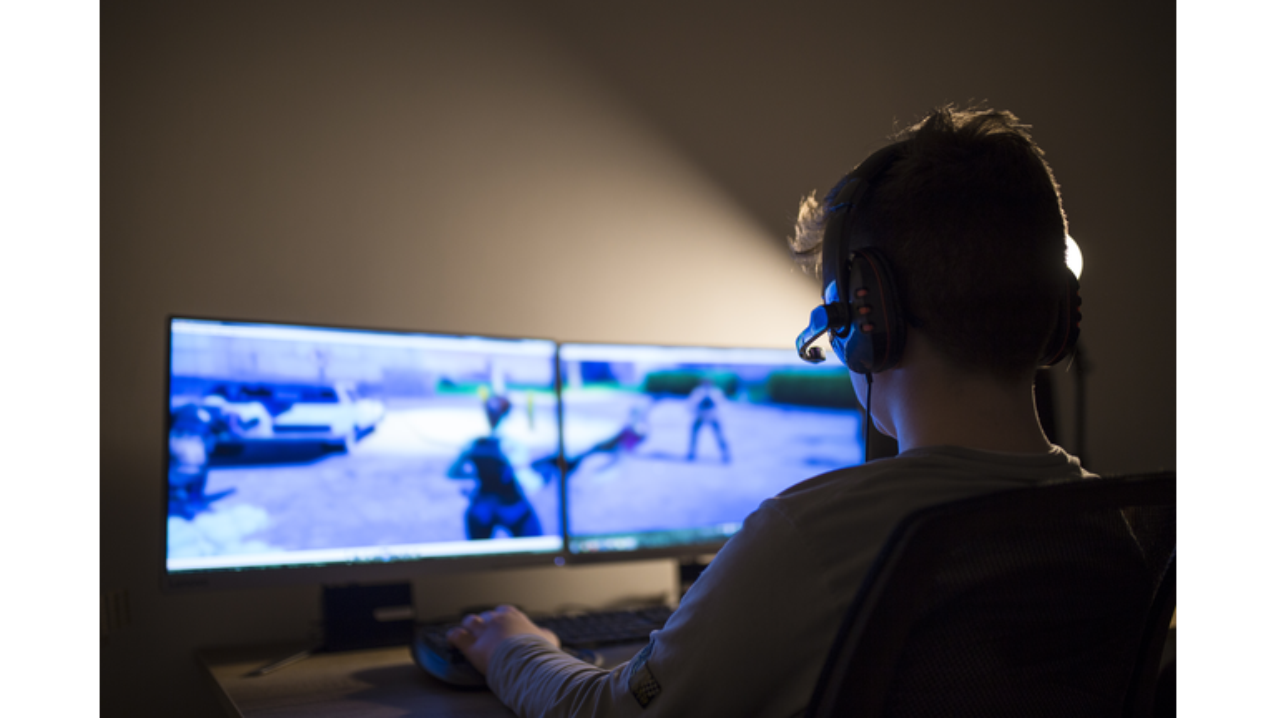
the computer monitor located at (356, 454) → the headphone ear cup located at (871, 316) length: 2.2 ft
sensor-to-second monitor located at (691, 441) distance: 4.8 ft
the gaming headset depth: 2.8 ft
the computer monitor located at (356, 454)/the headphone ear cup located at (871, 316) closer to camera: The headphone ear cup
